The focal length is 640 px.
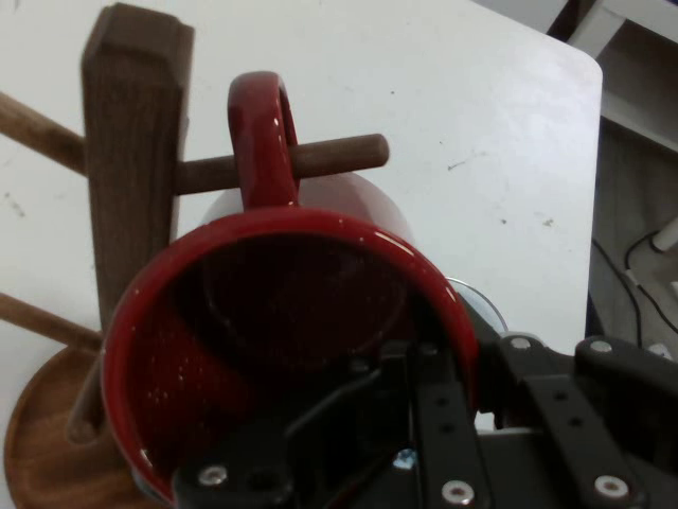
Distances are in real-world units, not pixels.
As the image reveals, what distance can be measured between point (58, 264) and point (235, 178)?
0.313m

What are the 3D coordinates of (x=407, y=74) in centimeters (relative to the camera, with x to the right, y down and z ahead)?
(6.9, -18.1, 65.1)

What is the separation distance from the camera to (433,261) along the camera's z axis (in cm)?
53.9

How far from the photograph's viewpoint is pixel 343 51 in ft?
2.109

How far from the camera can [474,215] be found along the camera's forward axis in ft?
1.899

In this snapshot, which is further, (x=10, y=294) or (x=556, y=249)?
(x=556, y=249)

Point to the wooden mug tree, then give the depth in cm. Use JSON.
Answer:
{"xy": [134, 159], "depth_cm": 17.6}

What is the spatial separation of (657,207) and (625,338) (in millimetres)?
391

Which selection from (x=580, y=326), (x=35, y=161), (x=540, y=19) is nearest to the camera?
(x=35, y=161)

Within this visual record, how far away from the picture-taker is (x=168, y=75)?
155 millimetres

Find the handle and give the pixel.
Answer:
(264, 137)

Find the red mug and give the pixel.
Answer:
(286, 351)

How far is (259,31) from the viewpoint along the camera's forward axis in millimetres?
623

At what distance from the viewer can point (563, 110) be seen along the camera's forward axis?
69.1 centimetres

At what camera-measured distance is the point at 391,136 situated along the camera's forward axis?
0.601 meters

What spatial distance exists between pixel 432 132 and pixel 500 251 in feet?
0.454

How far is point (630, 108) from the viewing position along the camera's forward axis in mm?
1298

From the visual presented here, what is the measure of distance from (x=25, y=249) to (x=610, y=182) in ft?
4.377

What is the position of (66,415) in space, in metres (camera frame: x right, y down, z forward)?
(-0.158, 0.094, 0.374)

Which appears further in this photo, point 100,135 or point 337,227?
point 100,135
